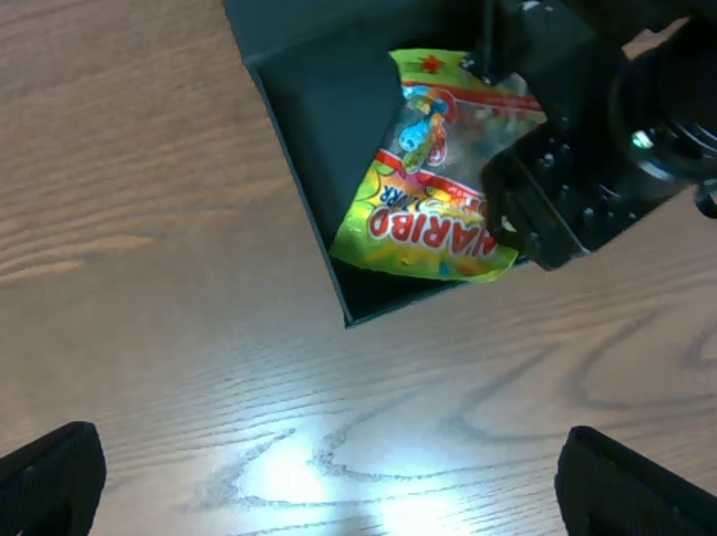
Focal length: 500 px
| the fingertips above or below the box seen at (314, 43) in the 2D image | below |
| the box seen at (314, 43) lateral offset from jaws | left by 0.008 m |
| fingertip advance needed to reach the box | 0.284 m |
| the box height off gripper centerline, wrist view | up by 0.066 m |
